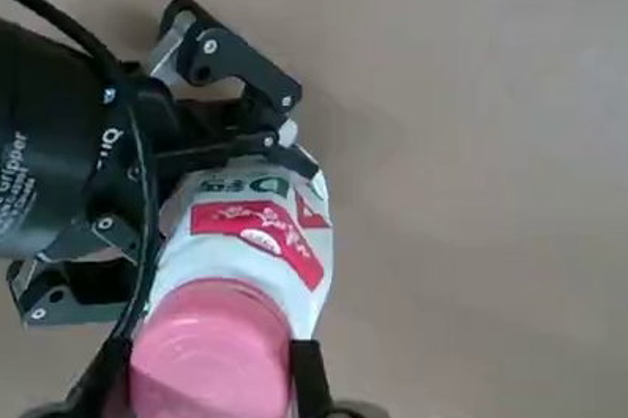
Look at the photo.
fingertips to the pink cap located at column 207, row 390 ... 16 mm
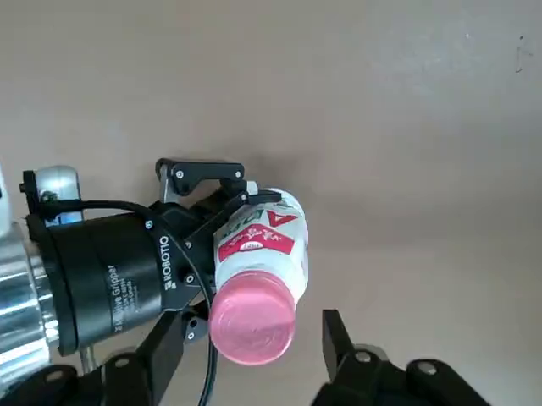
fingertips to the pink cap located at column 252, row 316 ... 8 mm
